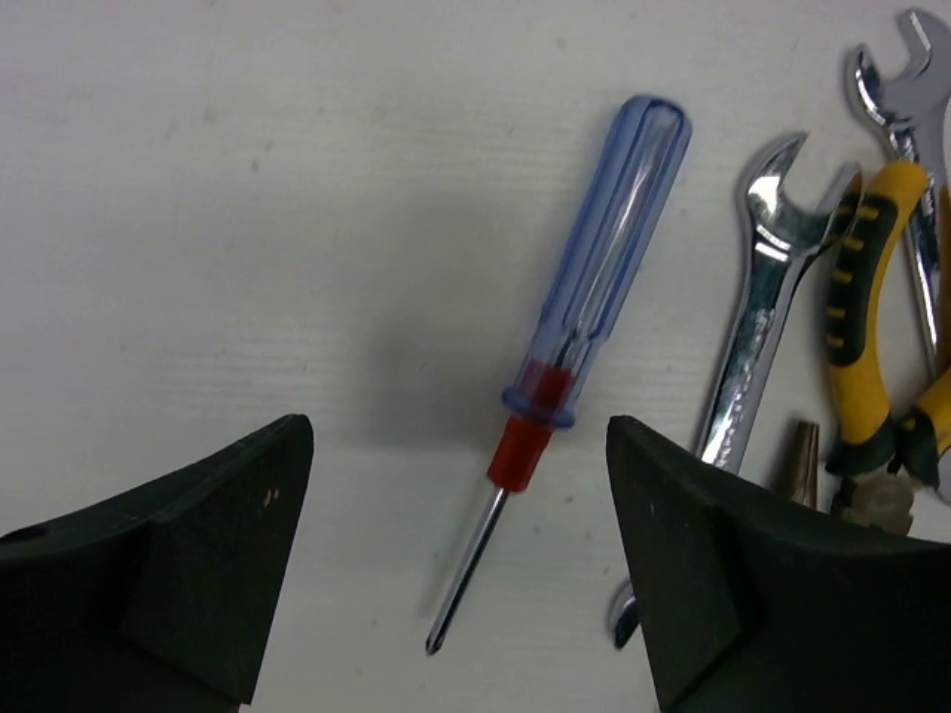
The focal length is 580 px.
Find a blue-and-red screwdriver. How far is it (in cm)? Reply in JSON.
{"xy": [593, 282], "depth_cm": 16.2}
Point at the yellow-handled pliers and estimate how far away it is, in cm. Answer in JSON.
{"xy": [861, 312], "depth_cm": 16.7}
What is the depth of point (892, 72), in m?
0.163
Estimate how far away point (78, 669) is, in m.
0.068
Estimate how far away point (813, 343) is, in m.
0.182
